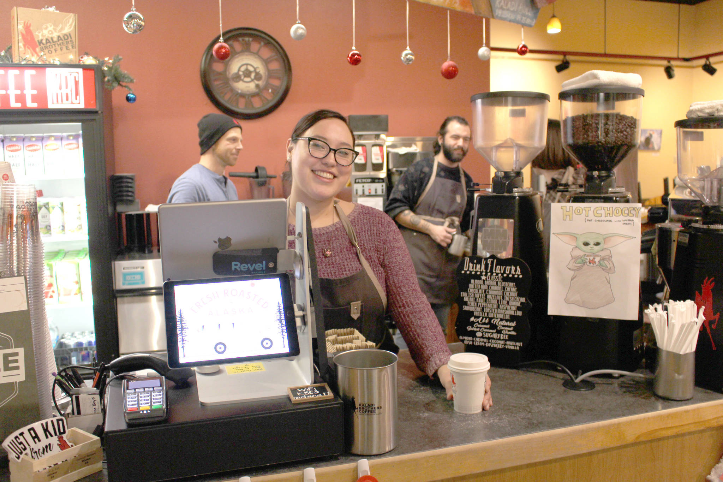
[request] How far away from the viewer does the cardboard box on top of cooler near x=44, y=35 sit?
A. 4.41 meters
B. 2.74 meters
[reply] B. 2.74 meters
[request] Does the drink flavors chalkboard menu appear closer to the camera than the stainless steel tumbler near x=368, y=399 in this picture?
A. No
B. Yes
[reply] A. No
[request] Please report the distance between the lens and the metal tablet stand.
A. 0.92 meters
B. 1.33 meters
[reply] B. 1.33 meters
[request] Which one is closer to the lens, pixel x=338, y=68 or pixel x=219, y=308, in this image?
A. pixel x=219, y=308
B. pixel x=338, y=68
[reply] A. pixel x=219, y=308
